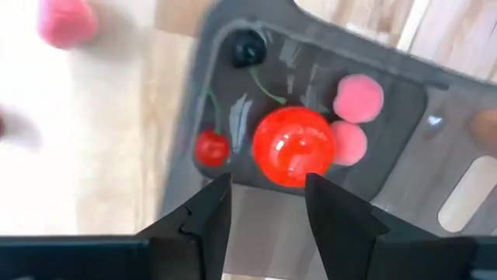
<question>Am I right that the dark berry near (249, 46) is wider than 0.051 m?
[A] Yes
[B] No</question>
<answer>B</answer>
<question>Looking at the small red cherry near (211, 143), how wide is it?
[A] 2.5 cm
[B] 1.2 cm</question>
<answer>A</answer>
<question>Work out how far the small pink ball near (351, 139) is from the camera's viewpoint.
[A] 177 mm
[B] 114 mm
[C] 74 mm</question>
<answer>A</answer>
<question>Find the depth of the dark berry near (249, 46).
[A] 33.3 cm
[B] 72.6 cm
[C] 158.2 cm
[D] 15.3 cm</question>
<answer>D</answer>
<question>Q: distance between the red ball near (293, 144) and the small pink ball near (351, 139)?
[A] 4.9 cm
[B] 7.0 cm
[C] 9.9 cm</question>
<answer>A</answer>
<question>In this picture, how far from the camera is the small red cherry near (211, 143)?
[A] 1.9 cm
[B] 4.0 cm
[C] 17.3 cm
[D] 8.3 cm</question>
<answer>C</answer>
